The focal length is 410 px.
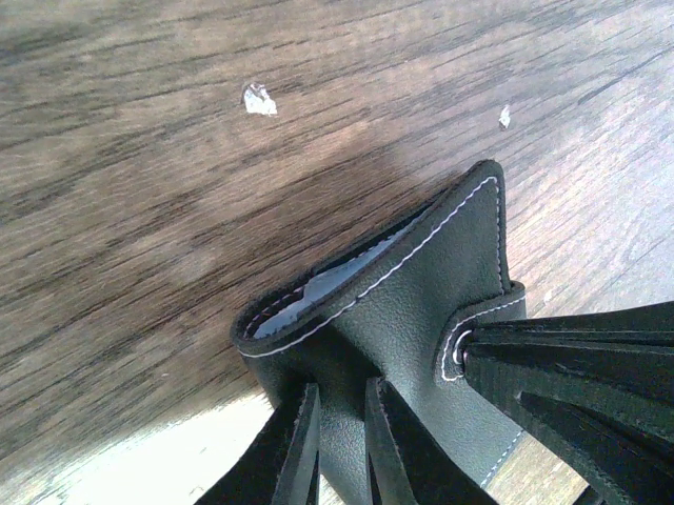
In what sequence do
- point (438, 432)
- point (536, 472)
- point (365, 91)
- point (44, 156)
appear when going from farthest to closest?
point (536, 472) → point (438, 432) → point (365, 91) → point (44, 156)

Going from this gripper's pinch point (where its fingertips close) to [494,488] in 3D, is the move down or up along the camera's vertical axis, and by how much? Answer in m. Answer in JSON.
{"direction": "down", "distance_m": 0.082}

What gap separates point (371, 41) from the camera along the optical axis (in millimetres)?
86

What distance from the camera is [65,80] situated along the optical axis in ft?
0.197

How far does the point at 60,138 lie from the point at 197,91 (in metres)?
0.022

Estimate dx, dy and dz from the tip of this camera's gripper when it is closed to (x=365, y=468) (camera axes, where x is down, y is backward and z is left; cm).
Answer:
(1.8, -0.7, -0.6)

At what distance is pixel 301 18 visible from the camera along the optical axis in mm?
77

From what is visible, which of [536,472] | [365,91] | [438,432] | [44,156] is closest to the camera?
[44,156]

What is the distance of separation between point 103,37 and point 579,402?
108mm

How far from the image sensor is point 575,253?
171 millimetres

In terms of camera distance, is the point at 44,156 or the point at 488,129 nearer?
the point at 44,156

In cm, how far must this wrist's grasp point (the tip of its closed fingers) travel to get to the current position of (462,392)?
3.8

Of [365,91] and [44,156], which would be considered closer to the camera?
[44,156]

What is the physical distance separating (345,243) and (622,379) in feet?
0.204

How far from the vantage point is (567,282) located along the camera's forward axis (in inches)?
6.92

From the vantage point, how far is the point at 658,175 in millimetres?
195

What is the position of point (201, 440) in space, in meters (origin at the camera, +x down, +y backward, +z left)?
(0.042, -0.094, 0.032)

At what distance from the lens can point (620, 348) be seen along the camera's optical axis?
3.44 inches

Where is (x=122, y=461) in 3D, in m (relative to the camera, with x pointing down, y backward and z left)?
(0.043, -0.084, 0.045)

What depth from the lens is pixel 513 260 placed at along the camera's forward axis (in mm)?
146

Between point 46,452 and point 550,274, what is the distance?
167 mm

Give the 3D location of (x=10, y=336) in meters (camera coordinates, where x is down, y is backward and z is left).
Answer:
(0.013, -0.066, 0.054)

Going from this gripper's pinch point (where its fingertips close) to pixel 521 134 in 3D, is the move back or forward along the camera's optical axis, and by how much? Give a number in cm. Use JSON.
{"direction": "forward", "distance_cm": 3.0}

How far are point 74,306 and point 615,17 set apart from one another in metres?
0.174

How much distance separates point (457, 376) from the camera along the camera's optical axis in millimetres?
110

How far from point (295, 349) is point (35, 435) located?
0.159ft

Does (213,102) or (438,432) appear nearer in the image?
(213,102)
